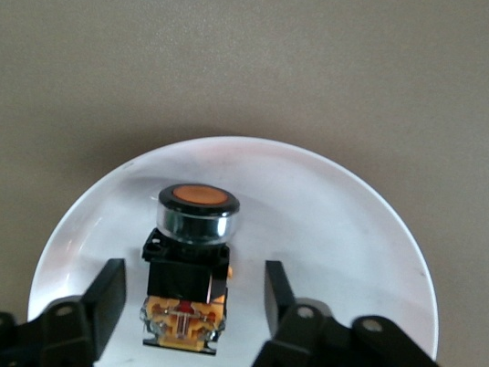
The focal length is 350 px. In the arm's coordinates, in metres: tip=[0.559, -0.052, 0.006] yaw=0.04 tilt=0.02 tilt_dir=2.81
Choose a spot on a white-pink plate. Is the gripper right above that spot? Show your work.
White-pink plate: at (355, 230)
Going straight down, the gripper lands at: (197, 277)
Offset right in the image ≈ 0.074 m
Offset up in the image ≈ 0.021 m
Image right, in the arm's axes = (cos(yaw), sin(yaw)) = (cos(0.04), sin(0.04)) = (0.999, 0.040)
Image up, in the arm's axes = (-sin(yaw), cos(yaw)) = (-0.040, 0.999)
Move = offset right · image right + offset up · image up = 0.074 · (0.999, 0.040) + 0.021 · (-0.040, 0.999) = (0.073, 0.024) m
Goal = tip + move = (0.559, -0.052) + (0.073, 0.024) = (0.632, -0.028) m
Length of the move = √(0.073² + 0.024²) = 0.077 m
Lined up (within 0.02 m)? 0.077 ≥ 0.02, so no
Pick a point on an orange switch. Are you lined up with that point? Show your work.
Orange switch: at (190, 271)
Going straight down, the gripper lands at: (197, 277)
Offset right in the image ≈ 0.000 m
Offset up in the image ≈ 0.013 m
Image right, in the arm's axes = (cos(yaw), sin(yaw)) = (cos(0.04), sin(0.04)) = (0.999, 0.040)
Image up, in the arm's axes = (-sin(yaw), cos(yaw)) = (-0.040, 0.999)
Move = offset right · image right + offset up · image up = 0.000 · (0.999, 0.040) + 0.013 · (-0.040, 0.999) = (-0.001, 0.013) m
Goal = tip + move = (0.559, -0.052) + (-0.001, 0.013) = (0.558, -0.039) m
Length of the move = √((-0.001)² + 0.013²) = 0.013 m
Lined up (within 0.02 m)? 0.013 < 0.02, so yes
